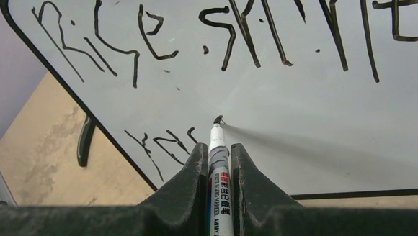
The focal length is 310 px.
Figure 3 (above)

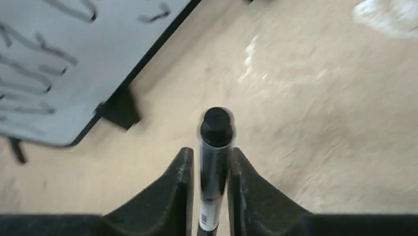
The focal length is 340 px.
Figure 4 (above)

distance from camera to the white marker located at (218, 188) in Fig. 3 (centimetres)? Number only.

11.2

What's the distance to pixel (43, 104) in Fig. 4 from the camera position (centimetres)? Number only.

27.3

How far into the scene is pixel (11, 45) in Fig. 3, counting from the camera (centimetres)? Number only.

60.5

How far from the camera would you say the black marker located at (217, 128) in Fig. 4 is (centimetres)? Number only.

10.1

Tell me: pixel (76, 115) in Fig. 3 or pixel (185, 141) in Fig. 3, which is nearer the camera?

pixel (185, 141) in Fig. 3

